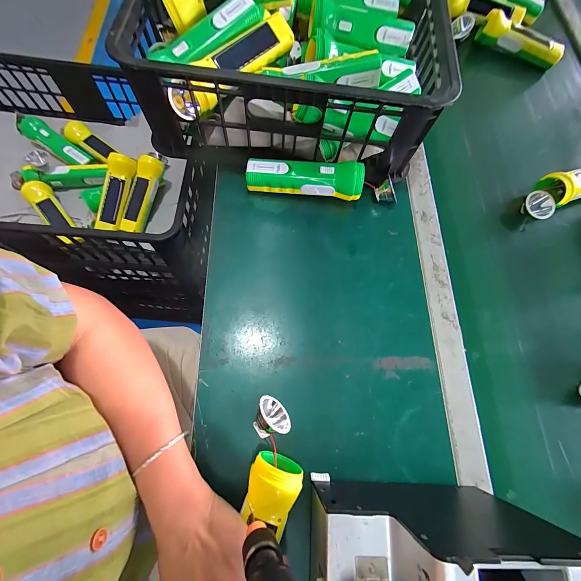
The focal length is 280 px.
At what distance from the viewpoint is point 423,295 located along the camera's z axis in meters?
0.384

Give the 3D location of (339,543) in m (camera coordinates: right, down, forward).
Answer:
(0.039, 0.199, 0.219)

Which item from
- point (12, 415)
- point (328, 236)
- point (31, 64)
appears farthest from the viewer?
point (31, 64)

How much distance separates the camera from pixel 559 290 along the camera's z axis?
2.560ft

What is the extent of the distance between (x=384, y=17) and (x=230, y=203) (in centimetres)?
38.4

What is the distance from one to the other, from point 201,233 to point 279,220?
1.128ft

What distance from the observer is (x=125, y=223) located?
1.913 ft

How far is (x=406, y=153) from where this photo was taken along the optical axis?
0.395 metres

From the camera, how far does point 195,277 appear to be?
0.651m

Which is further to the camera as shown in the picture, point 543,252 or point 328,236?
point 543,252

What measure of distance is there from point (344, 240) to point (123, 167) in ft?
1.606

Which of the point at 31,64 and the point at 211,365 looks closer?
the point at 211,365

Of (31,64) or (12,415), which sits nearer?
(12,415)

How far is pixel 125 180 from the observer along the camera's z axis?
1.900ft

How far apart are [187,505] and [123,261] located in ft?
1.609

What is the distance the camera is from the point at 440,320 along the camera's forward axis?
373 mm

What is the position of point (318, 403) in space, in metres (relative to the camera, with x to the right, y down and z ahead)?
(0.033, 0.133, 0.329)

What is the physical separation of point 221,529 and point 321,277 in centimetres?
28.3

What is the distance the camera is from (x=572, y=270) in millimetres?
707

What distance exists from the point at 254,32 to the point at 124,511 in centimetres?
55.0

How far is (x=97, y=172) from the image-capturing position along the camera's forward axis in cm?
61.9

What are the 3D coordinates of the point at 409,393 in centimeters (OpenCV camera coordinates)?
(14.5, 12.6, 33.8)

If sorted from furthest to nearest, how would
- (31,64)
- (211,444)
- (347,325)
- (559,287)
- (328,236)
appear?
(559,287) > (31,64) > (328,236) > (347,325) > (211,444)
